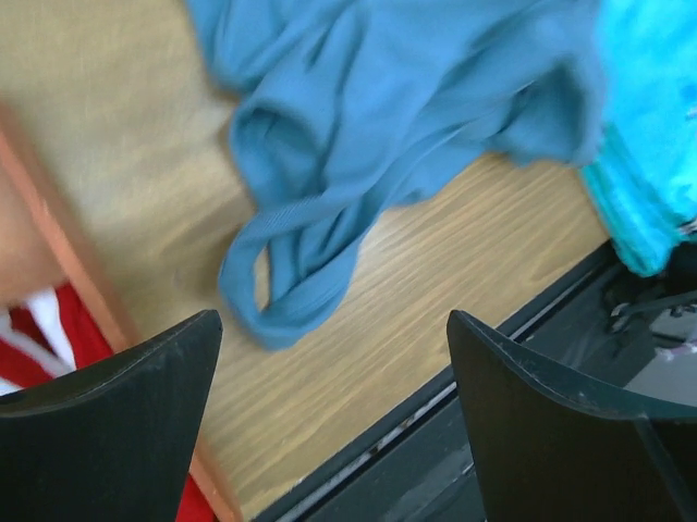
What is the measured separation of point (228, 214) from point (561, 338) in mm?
322

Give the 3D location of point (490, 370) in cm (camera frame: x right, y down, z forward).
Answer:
(3.5, 2.6, 10.5)

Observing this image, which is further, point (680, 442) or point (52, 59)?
point (52, 59)

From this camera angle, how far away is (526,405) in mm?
84

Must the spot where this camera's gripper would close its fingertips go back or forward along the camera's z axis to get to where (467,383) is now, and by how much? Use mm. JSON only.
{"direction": "back", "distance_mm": 23}

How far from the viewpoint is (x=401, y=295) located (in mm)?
314

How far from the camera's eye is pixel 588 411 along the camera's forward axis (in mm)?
64

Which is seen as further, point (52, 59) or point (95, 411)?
point (52, 59)

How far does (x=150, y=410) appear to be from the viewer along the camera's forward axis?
99 mm

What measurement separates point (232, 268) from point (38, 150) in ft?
0.37

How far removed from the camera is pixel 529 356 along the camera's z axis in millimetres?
99

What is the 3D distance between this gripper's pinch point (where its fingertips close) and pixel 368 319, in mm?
157

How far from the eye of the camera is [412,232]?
0.31 metres

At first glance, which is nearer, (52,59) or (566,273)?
(52,59)

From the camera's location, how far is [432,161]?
0.30 meters

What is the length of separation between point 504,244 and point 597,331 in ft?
0.51

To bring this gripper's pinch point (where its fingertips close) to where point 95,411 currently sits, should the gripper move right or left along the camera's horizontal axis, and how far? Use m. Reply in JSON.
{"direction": "left", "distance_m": 0.041}

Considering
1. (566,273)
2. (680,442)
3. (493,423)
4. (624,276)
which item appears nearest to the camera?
(680,442)

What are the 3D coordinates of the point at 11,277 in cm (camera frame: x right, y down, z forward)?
(-16.8, 0.6, 20.8)

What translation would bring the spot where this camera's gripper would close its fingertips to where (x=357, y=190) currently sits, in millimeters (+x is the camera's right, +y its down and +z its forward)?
(10, -61, 88)

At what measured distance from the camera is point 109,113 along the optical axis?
0.732ft

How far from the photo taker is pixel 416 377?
328mm

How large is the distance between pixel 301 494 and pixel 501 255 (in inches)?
9.45

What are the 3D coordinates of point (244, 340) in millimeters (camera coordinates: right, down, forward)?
(-67, 47, 267)

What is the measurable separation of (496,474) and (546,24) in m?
0.26

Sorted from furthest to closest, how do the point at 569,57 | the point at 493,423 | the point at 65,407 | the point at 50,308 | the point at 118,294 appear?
the point at 569,57, the point at 118,294, the point at 50,308, the point at 493,423, the point at 65,407

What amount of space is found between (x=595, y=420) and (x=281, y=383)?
0.790ft
